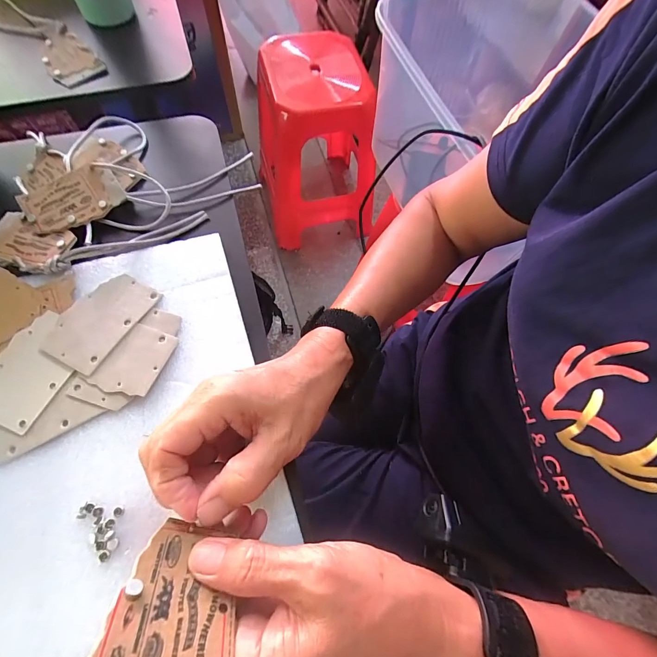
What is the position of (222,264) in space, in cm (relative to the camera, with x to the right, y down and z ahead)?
(-9.7, -5.9, 30.6)

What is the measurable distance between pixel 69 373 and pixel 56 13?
536mm

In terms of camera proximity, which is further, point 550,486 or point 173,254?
point 173,254

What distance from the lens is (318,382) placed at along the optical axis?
216mm

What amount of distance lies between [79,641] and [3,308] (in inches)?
9.65

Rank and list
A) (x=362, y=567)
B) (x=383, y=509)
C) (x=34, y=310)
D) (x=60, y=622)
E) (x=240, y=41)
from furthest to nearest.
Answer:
(x=240, y=41) > (x=383, y=509) > (x=34, y=310) > (x=60, y=622) > (x=362, y=567)

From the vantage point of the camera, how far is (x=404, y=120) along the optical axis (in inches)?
27.60

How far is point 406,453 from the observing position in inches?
16.46

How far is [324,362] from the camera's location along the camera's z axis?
22.7 centimetres

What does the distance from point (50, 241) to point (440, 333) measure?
1.327 ft

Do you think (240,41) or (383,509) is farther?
(240,41)

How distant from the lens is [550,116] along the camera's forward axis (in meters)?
0.212

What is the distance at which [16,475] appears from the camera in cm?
23.3

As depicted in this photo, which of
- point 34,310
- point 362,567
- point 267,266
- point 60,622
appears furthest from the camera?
point 267,266

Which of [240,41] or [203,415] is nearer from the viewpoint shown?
[203,415]

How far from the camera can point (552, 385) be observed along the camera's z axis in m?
0.219

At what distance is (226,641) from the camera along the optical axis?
14.9cm

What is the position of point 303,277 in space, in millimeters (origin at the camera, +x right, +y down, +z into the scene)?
(-86, -176, 1160)

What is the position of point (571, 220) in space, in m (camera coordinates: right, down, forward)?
(0.145, -0.064, 0.199)

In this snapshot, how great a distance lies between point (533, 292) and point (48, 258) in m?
0.390

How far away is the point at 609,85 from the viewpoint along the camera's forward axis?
16.8 cm

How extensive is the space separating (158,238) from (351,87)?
763mm

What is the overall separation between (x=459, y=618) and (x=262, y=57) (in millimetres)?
1242
